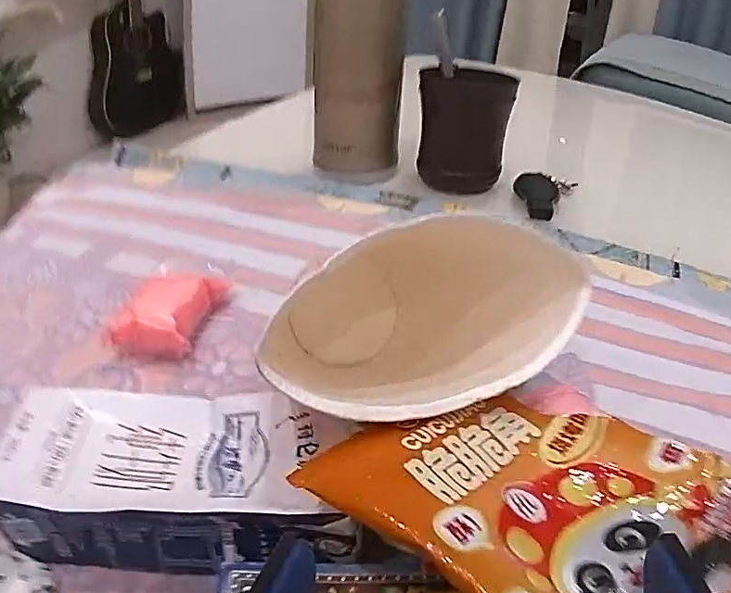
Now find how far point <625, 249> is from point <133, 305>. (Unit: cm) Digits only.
30.9

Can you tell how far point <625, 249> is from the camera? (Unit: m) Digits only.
0.365

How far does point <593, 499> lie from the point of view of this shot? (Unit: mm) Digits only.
126

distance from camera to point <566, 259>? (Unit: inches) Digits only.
6.3

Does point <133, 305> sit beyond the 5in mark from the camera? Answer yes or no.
Yes

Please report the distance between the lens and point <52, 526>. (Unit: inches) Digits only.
6.2

